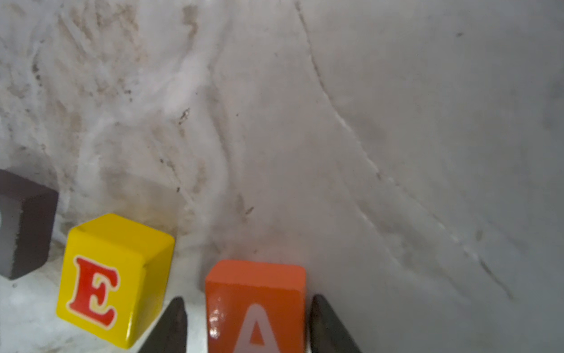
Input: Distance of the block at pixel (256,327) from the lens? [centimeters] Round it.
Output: 9 cm
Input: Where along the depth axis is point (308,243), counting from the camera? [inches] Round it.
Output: 4 in
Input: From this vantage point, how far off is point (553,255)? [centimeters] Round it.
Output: 9 cm
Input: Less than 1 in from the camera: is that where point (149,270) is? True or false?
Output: false
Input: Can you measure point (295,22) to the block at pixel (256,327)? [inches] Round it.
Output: 3 in
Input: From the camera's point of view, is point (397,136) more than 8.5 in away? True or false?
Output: false
